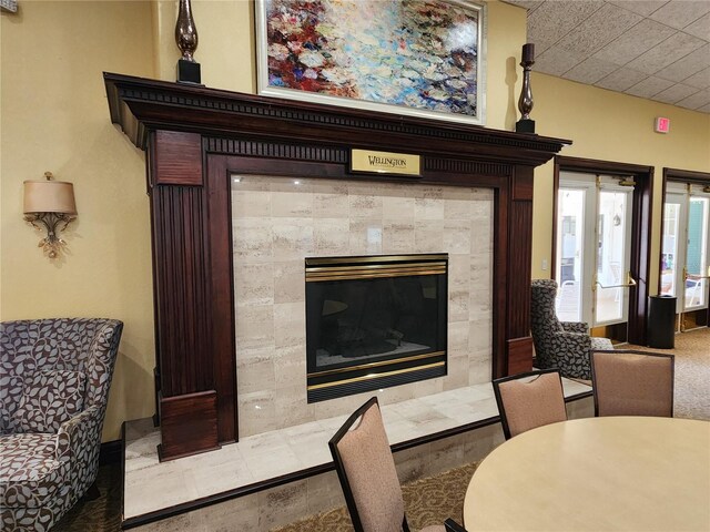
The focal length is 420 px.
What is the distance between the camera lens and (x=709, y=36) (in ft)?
13.0

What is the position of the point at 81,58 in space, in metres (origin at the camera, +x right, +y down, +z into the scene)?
(-1.69, -1.29, 2.62)

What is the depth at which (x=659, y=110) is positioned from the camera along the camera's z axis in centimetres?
530

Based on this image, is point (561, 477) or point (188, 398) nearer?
point (561, 477)

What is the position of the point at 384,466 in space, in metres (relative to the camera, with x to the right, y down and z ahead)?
(0.10, 0.71, 1.50)

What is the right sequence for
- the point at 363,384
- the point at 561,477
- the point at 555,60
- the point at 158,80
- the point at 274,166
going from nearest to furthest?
the point at 561,477 → the point at 158,80 → the point at 274,166 → the point at 363,384 → the point at 555,60

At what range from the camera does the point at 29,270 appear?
2.57 metres

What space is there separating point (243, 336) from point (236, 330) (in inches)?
2.2

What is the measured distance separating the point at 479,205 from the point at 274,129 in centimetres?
172

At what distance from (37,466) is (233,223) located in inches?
58.8

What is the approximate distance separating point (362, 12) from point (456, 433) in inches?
107

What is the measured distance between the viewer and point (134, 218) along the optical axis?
280 centimetres

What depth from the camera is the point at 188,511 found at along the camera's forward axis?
193cm

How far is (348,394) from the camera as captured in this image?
2.94m

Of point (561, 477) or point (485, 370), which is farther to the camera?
point (485, 370)

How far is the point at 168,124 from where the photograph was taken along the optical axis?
219 cm

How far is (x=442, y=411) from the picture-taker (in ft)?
9.53

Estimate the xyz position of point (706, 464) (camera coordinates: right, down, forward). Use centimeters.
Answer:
(122, 69, 147)

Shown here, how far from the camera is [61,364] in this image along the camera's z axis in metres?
2.43

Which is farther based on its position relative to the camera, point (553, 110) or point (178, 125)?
point (553, 110)

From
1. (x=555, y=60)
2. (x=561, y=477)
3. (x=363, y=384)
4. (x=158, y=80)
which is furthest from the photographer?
(x=555, y=60)

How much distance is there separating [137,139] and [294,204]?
1.02 metres

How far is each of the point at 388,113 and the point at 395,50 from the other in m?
0.50
